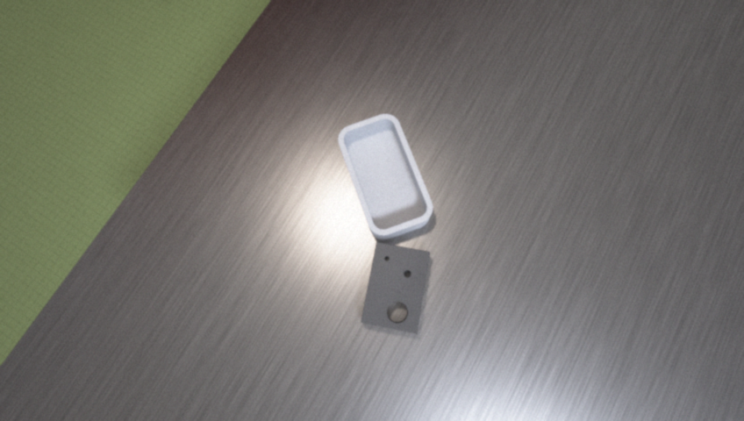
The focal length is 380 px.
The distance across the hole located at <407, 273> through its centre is 0.006 m.
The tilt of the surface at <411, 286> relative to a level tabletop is 0 deg.
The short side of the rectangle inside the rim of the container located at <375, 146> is 0.050 m.
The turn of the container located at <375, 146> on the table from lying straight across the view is 70 deg.
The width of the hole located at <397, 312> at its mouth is 0.018 m.
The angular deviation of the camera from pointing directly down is 14 deg.
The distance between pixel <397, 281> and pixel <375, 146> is 0.133 m.
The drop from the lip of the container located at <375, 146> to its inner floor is 0.021 m.
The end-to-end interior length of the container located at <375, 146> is 0.100 m.
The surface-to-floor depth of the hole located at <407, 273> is 0.006 m.
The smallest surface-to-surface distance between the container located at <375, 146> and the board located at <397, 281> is 0.005 m.
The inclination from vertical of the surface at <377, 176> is 90 deg.
